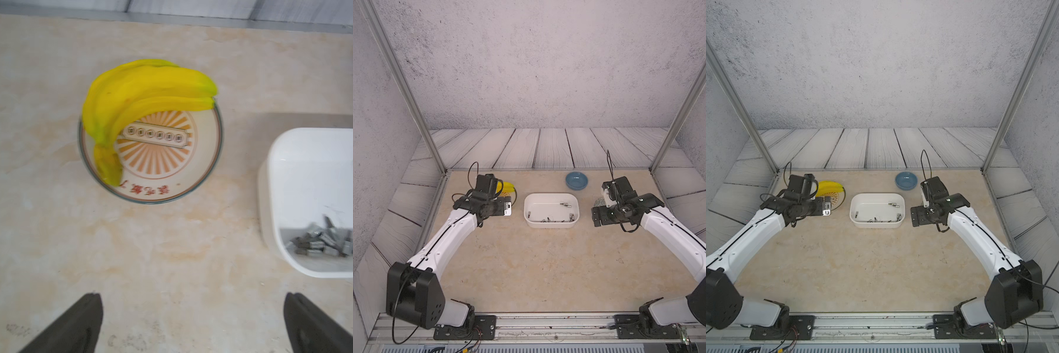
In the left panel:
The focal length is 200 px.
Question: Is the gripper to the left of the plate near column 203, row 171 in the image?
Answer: Yes

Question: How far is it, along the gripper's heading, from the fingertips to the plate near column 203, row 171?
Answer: 18.8 centimetres ahead.

